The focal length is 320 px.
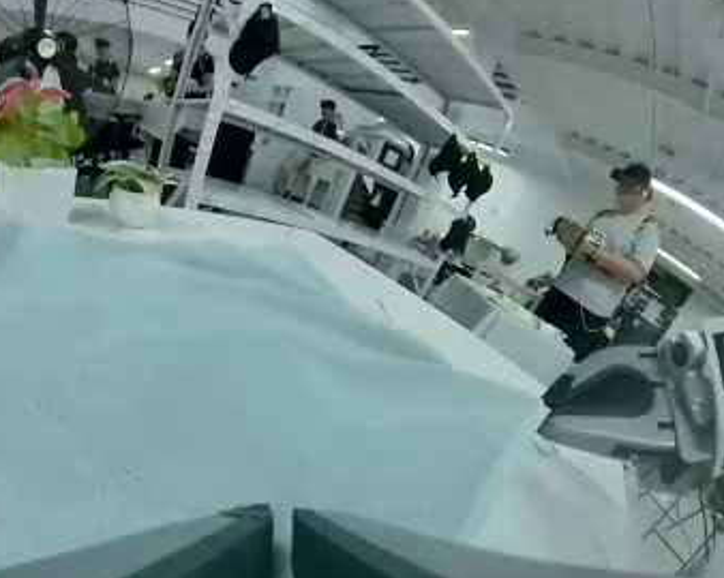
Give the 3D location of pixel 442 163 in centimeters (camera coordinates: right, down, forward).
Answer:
(49.1, -75.1, 198.6)

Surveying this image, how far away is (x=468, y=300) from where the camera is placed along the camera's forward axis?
1.881m

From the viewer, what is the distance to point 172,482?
0.093 meters

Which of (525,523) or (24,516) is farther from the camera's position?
(525,523)

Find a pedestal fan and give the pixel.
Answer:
(35, 28)

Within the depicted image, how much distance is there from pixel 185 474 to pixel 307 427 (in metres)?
0.062

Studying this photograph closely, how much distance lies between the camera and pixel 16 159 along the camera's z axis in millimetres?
171

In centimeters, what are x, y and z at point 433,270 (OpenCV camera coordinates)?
(56.4, -14.8, 263.5)

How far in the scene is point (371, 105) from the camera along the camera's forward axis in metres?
2.141

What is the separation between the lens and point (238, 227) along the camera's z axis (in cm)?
50.9

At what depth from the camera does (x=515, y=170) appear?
18.679 feet

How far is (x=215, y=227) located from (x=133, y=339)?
35.6 centimetres

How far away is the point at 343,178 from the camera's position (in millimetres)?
4676

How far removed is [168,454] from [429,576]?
10.4 centimetres

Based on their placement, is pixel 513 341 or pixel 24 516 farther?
pixel 513 341

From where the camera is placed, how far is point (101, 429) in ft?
0.306

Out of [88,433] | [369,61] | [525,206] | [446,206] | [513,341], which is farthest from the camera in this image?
[525,206]

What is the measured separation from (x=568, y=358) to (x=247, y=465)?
208.5 centimetres
